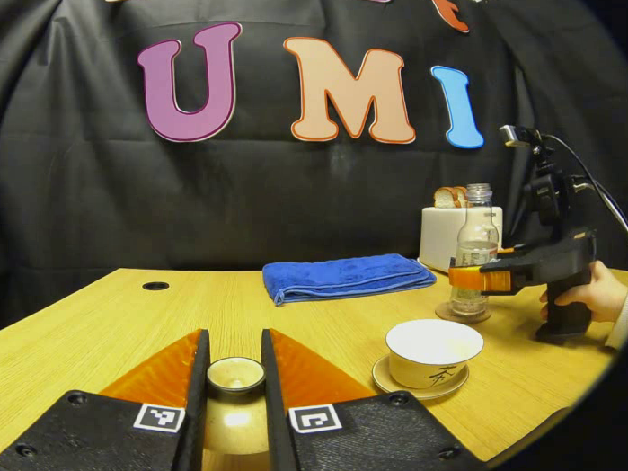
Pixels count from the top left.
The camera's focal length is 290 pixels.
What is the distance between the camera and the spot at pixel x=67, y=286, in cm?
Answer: 47.6 cm
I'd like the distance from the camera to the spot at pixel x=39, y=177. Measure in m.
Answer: 0.393 m
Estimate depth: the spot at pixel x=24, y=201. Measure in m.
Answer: 0.368 m
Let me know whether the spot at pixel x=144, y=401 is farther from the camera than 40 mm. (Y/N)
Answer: Y
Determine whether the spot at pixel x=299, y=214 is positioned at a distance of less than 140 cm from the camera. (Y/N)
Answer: Y
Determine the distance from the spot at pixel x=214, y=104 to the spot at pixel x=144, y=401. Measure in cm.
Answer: 63.2 cm
